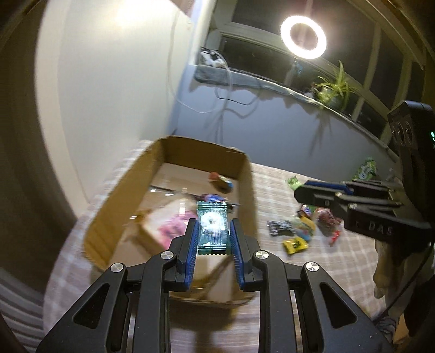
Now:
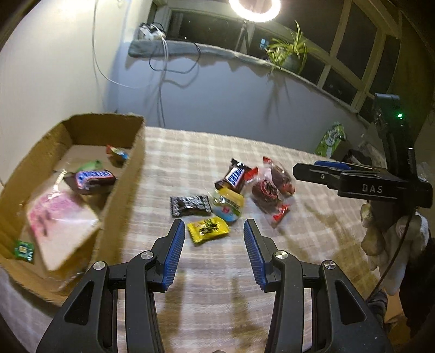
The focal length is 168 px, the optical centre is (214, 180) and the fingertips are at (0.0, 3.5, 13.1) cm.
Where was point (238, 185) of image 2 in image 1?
[310, 214]
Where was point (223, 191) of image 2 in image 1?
[302, 219]
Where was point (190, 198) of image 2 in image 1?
[282, 222]
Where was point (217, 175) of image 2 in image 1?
[293, 206]
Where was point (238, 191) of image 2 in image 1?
[310, 218]
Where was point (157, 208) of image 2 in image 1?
[261, 229]
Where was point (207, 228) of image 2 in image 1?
[295, 244]
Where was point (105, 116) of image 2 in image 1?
[205, 144]
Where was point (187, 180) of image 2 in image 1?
[274, 209]
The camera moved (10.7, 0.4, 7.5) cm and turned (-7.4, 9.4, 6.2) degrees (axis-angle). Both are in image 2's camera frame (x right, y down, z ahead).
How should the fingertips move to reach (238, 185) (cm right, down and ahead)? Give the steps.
Same point in image 1: (310, 214)
Lens distortion: too large to triangulate
Depth ≈ 23.9 cm
Right of the camera = (x − centre x) × depth ÷ focal length = (238 − 214) × 23.9 ÷ 168 = 3.4 cm
Down from the camera = (y − centre y) × depth ÷ focal length = (185 − 180) × 23.9 ÷ 168 = 0.7 cm
From the fingertips = (right, down, depth) − fingertips = (3.4, 0.7, 23.9) − (0.0, 3.5, 13.1) = (3.4, -2.8, 10.8) cm
Between the fingers? no
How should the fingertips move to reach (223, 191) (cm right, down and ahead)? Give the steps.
Same point in image 1: (302, 219)
Lens distortion: too large to triangulate
Depth ≈ 21.6 cm
Right of the camera = (x − centre x) × depth ÷ focal length = (223 − 214) × 21.6 ÷ 168 = 1.2 cm
Down from the camera = (y − centre y) × depth ÷ focal length = (191 − 180) × 21.6 ÷ 168 = 1.4 cm
From the fingertips = (right, down, depth) − fingertips = (1.2, 1.4, 21.6) − (0.0, 3.5, 13.1) = (1.2, -2.1, 8.5) cm
Between the fingers? no
